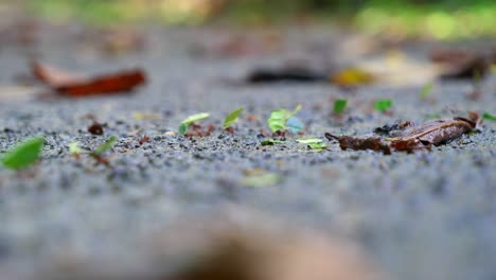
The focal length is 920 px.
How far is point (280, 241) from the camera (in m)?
0.25
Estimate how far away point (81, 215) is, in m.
0.27
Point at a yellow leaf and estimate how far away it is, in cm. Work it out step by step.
Location: (352, 77)
Edges: (330, 79), (374, 77)
Span in the image = sqrt((374 - 330)^2 + (79 - 77)^2) = 44 px
Actual span: about 3.1 cm
Distance from the camera = focal length * actual span / span in the image = 920 * 3.1 / 44 = 64.8 cm
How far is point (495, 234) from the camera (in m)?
0.26
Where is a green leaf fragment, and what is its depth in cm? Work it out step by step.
Location: (284, 119)
Edges: (267, 121), (299, 120)
Span in the image = sqrt((299 - 267)^2 + (121 - 120)^2) = 32 px
Actual span: about 1.3 cm
Distance from the camera = focal length * actual span / span in the image = 920 * 1.3 / 32 = 37.4 cm
